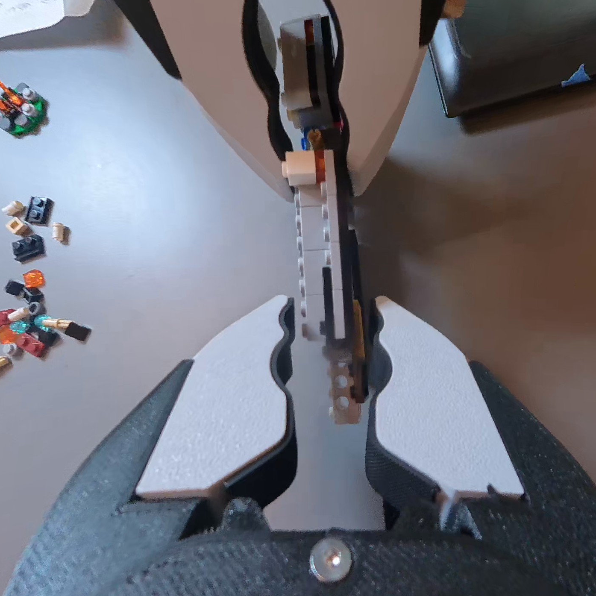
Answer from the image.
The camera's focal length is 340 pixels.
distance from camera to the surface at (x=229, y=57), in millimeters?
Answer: 106 mm
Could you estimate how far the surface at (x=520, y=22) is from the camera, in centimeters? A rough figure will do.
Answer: 18 cm
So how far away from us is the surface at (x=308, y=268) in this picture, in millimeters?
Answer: 124 mm
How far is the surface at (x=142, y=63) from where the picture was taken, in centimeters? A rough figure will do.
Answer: 24 cm
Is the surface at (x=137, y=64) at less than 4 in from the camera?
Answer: no
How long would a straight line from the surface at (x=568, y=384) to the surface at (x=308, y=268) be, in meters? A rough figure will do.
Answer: 0.13 m
